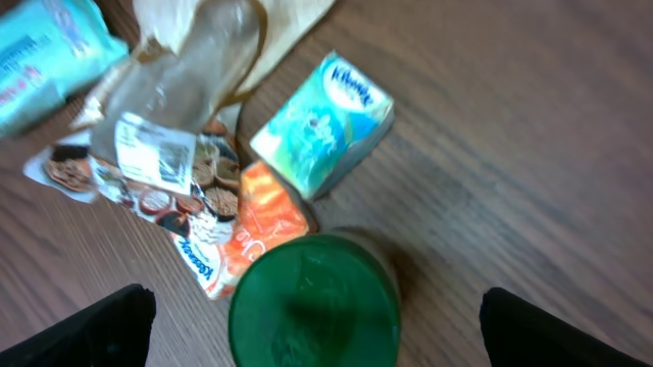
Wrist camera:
Which way, right or left in the camera view, would the packet seen at (332,122) need to slide to close the horizontal gap with the teal wipes pack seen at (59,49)?

Left.

To find the teal wipes pack in a copy of this photo flipped top-to-bottom, should you look on the right or left?

Left.

With y measured upward from the image's bottom edge, is the y of the teal wipes pack greater than the y of the packet seen at (332,122)?

Yes.

